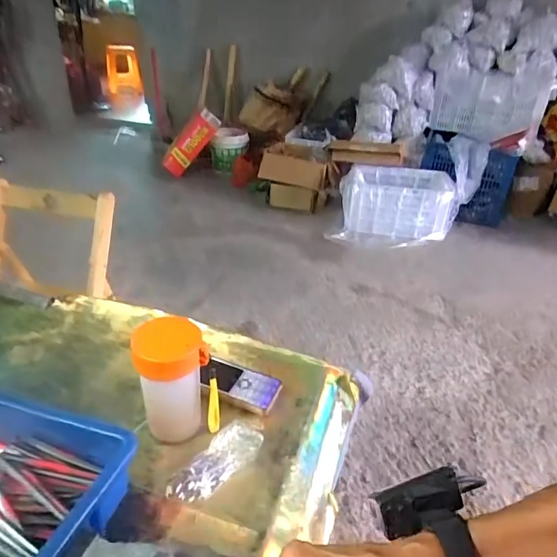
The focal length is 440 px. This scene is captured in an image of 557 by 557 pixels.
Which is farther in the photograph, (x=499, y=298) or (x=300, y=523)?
(x=499, y=298)

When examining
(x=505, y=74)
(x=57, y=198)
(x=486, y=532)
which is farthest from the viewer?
(x=505, y=74)

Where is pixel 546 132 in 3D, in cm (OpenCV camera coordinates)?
(137.2, -74.9, 226.3)

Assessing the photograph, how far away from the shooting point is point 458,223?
7.219ft

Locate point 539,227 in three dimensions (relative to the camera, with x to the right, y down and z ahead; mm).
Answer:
(1290, -253, 2177)

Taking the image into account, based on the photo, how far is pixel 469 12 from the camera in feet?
7.51

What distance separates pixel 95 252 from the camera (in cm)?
115.6

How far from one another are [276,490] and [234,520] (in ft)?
0.17

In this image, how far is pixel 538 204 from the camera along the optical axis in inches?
86.53

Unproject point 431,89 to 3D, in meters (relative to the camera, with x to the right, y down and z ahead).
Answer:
(0.826, -1.020, 2.388)

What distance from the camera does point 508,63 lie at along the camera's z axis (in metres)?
2.14

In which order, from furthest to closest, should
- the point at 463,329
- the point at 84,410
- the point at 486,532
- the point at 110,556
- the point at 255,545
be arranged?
1. the point at 463,329
2. the point at 84,410
3. the point at 255,545
4. the point at 110,556
5. the point at 486,532

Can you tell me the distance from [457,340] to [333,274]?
0.56m

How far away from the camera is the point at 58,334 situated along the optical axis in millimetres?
640

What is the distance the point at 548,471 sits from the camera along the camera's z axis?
109.4 cm

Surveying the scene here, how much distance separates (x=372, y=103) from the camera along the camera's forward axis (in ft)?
7.89

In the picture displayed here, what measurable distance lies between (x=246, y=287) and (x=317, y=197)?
102.7 centimetres

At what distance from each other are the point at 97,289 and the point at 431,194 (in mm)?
1585

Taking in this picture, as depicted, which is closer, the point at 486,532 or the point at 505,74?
the point at 486,532

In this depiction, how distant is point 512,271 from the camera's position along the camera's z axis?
1830mm

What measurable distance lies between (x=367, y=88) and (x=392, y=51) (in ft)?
0.77

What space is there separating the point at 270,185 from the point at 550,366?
163.5 cm

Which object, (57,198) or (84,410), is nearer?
(84,410)
